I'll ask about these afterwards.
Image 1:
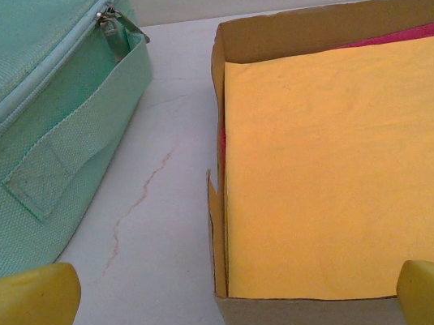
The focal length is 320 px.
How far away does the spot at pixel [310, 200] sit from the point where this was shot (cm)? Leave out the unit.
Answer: 16.4
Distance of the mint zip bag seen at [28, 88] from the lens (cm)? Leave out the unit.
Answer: 15.9
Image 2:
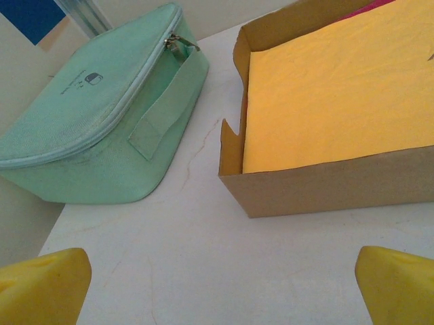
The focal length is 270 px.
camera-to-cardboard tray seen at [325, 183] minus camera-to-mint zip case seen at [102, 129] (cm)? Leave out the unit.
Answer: -6.7
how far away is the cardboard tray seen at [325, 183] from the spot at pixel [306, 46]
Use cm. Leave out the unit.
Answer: 17.9
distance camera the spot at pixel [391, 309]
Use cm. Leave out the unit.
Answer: 7.5
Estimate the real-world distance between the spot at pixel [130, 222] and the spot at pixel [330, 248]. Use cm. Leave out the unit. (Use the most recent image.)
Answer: 18.6
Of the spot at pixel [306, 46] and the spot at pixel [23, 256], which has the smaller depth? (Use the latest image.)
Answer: spot at pixel [306, 46]
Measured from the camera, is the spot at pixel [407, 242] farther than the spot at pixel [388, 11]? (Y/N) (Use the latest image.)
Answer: N
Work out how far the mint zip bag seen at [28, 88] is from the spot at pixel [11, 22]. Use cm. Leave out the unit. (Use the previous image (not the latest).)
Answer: 9.9
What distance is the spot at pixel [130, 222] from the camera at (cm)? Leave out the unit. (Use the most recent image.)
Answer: 26.7
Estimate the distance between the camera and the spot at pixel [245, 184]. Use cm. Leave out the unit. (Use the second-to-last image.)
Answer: 17.8
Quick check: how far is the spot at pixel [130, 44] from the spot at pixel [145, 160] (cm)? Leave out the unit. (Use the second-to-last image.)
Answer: 8.8
